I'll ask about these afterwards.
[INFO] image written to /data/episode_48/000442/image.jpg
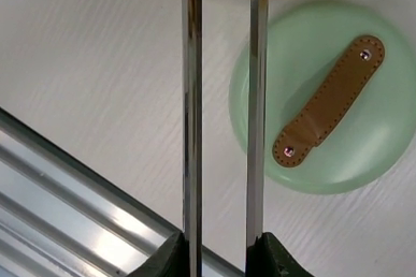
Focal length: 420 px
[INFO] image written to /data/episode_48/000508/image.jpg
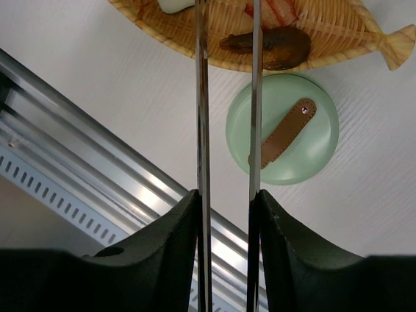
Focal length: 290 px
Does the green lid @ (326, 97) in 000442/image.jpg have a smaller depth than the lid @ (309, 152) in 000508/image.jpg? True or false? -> True.
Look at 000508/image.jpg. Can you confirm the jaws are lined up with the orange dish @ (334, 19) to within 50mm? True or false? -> False.
